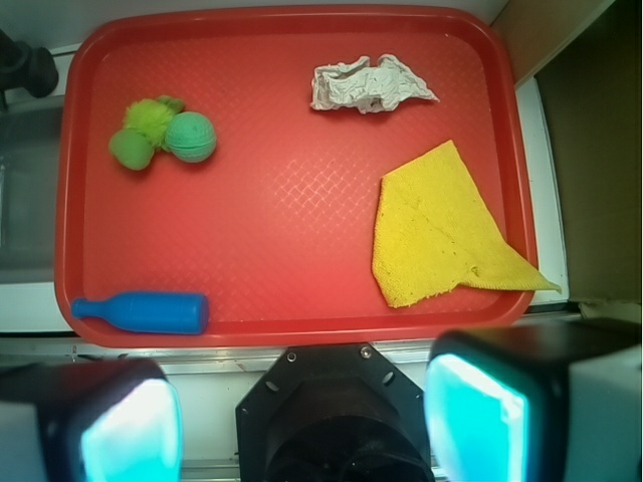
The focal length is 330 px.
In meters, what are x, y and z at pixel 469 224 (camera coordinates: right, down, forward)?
(0.143, -0.019, 0.285)

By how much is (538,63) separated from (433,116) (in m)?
0.10

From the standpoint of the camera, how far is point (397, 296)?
27.5 cm

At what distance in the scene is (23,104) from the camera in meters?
0.30

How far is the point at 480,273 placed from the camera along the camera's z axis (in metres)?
0.28

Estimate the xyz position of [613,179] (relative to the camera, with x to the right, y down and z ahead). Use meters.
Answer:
(0.241, -0.052, 0.236)

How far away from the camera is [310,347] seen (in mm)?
263

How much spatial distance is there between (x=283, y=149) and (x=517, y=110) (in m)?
0.21

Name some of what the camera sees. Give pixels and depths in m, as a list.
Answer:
- green ball [191,136]: 0.253 m

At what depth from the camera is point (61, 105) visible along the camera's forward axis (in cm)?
29.7

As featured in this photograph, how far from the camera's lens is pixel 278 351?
275 mm

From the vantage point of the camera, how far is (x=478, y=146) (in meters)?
0.29

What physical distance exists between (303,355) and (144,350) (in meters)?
0.14

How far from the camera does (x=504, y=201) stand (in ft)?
0.95

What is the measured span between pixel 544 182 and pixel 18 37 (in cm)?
52.3
